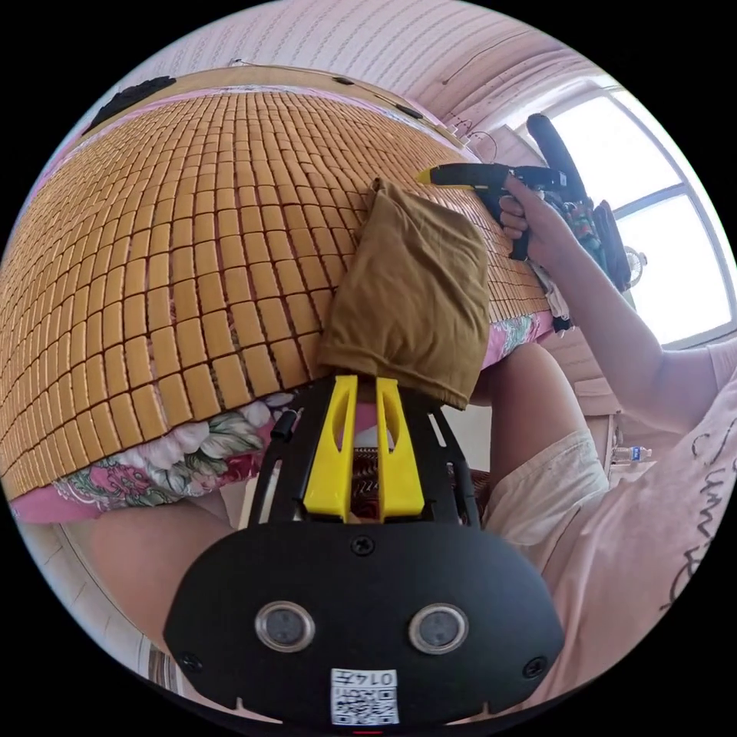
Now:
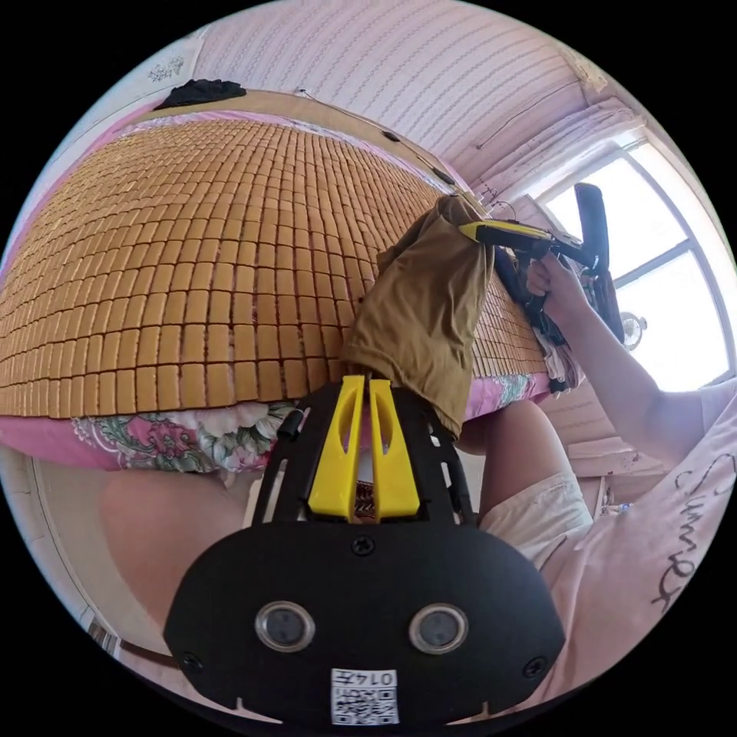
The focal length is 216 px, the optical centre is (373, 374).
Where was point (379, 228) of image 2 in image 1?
[331, 166]
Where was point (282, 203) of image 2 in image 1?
[203, 167]
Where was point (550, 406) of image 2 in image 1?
[554, 343]
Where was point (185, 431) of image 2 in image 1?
[136, 470]
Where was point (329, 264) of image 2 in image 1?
[263, 218]
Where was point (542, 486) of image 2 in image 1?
[556, 449]
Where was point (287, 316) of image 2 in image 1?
[212, 300]
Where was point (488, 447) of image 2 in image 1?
[494, 400]
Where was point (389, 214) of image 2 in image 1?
[343, 150]
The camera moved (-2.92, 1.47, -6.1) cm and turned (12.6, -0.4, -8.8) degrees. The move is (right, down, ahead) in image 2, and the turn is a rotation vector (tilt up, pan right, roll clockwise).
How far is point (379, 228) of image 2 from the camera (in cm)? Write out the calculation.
Match in image 1: (331, 166)
Lens distortion: too large to triangulate
Depth: about 35.1 cm
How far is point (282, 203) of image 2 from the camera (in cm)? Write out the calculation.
Match in image 1: (203, 167)
Lens distortion: too large to triangulate
Depth: about 24.8 cm
